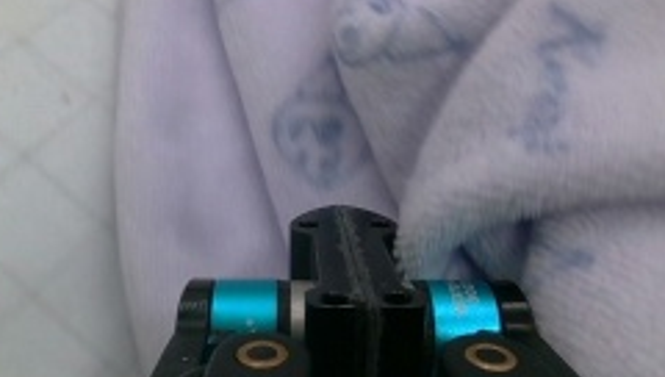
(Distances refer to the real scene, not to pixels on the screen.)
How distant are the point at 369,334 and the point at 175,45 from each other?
92 mm

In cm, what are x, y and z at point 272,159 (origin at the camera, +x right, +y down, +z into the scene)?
(-1.1, -0.5, 10.9)

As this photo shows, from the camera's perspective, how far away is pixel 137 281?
11.3 centimetres

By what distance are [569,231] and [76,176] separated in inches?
3.69

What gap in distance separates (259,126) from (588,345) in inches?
2.57

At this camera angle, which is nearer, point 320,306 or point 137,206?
point 320,306

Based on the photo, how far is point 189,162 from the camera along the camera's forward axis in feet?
0.408

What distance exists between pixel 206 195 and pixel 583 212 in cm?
6.4

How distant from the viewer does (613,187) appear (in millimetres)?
89

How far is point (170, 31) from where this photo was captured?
143 mm

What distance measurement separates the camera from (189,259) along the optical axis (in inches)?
4.48

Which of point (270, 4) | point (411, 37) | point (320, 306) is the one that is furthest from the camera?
point (270, 4)

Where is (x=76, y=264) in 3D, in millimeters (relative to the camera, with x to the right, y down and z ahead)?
(-50, 15, 113)

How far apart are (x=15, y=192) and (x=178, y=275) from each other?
1.50 inches

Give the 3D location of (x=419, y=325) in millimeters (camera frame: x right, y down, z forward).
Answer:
(11, 18, 78)

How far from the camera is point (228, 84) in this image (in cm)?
12.6

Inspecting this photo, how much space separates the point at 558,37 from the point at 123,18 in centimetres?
9.7

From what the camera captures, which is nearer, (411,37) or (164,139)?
(411,37)

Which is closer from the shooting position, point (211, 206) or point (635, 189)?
point (635, 189)

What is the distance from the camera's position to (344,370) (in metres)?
0.078

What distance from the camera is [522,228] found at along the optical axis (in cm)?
9.5

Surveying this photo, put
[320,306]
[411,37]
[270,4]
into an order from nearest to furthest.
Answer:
[320,306], [411,37], [270,4]

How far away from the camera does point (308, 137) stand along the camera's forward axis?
11.1cm
